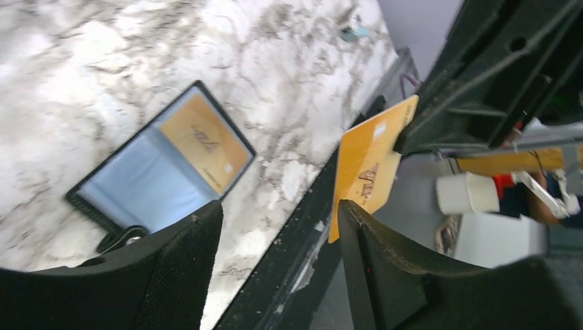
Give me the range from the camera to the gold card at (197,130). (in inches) 11.2in
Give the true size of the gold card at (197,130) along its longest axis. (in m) 0.086m
